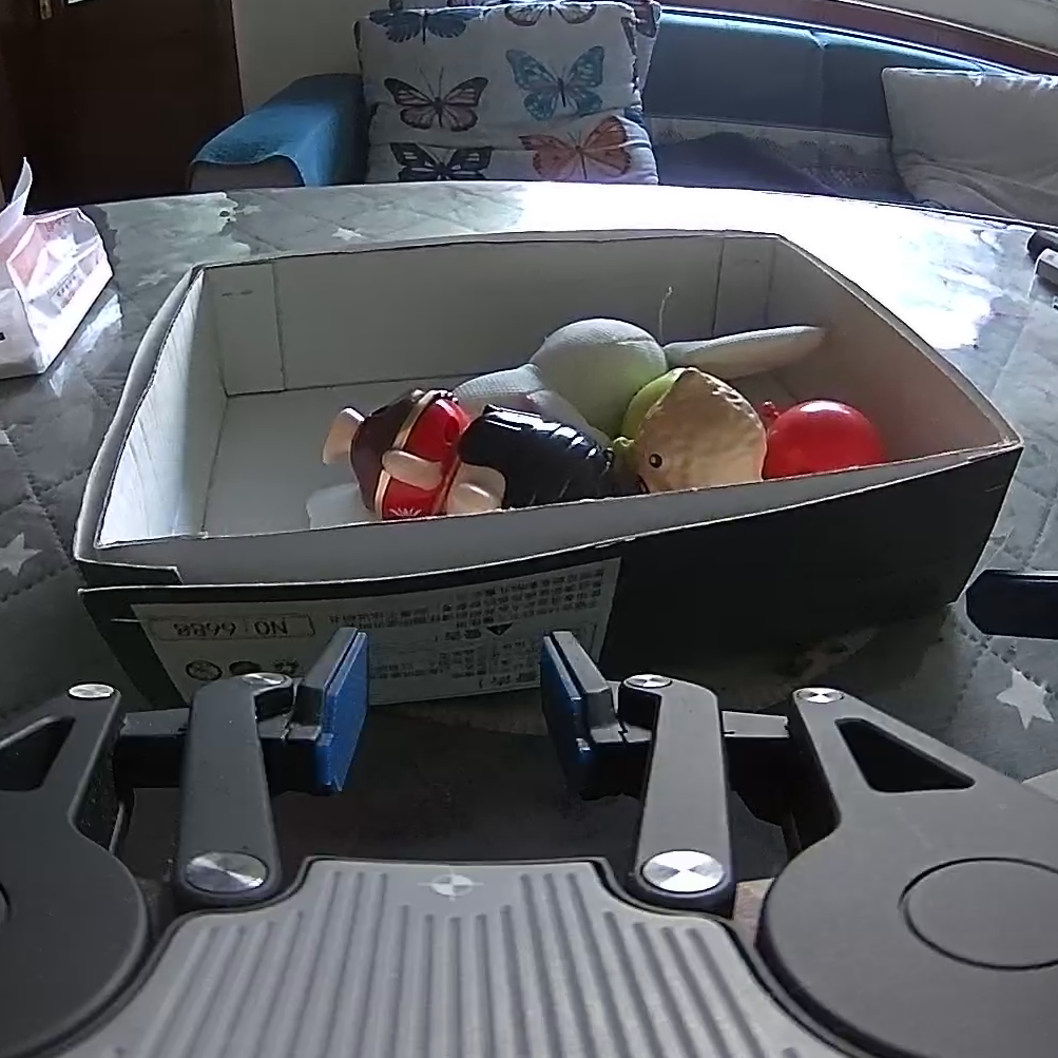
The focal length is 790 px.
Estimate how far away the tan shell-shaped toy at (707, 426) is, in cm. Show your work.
True size ≈ 4.0 cm
Opposite edges: (632, 435), (762, 421)
Size in pixels = √((762 - 632)² + (435 - 421)²) = 131 px
Depth = focal length × true size / size in pixels = 790 × 4.0 / 131 = 24.1 cm
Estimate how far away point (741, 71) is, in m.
1.654
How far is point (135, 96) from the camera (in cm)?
206.9
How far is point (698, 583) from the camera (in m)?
0.199
